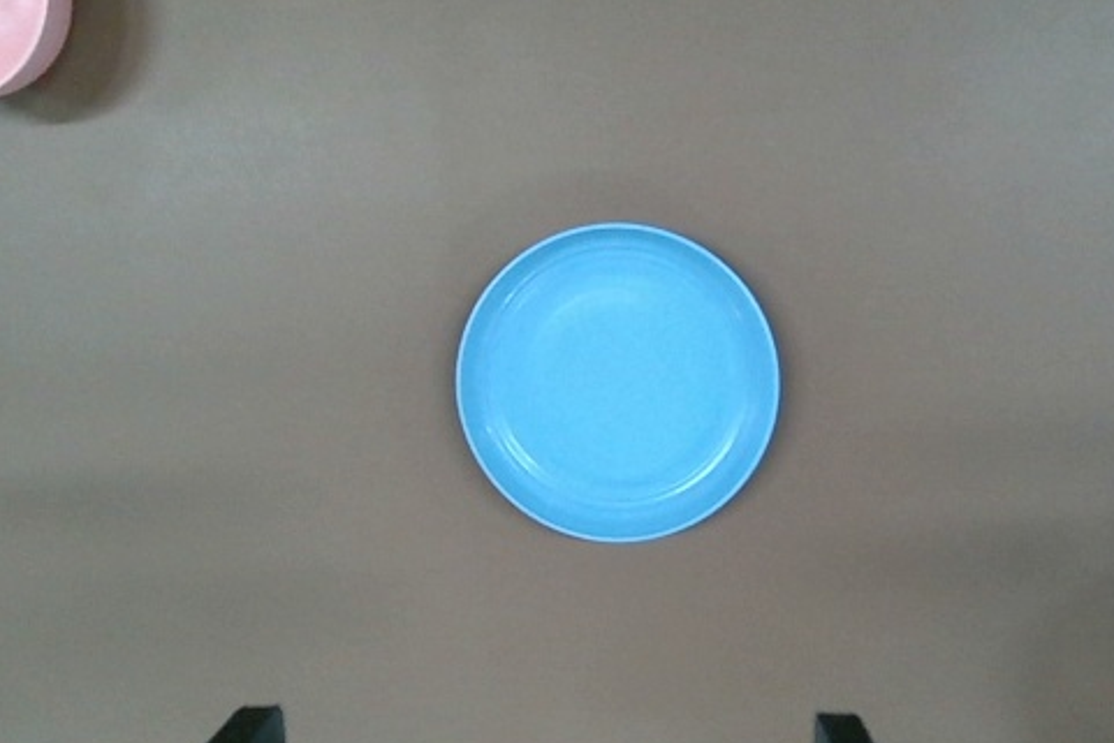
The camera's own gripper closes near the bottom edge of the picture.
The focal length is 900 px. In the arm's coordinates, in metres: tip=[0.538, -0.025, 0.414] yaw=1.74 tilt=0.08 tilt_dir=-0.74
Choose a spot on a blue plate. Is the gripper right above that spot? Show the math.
Blue plate: pixel (619, 380)
Spot straight below the gripper: (634, 394)
Gap right in the image ~ -0.010 m
Gap up in the image ~ 0.009 m
Image right, in the arm's axes = (cos(yaw), sin(yaw)) = (cos(1.74), sin(1.74)) = (-0.168, 0.986)
Image up, in the arm's axes = (-sin(yaw), cos(yaw)) = (-0.986, -0.168)
Move = gap right * image right + gap up * image up = -0.010 * (-0.168, 0.986) + 0.009 * (-0.986, -0.168) = (-0.007, -0.011) m
Target = tip + move = (0.538, -0.025) + (-0.007, -0.011) = (0.531, -0.036) m
Length of the move = sqrt((-0.007)**2 + (-0.011)**2) = 0.013 m
Lined up (within 0.02 m)? 0.013 < 0.02, so yes
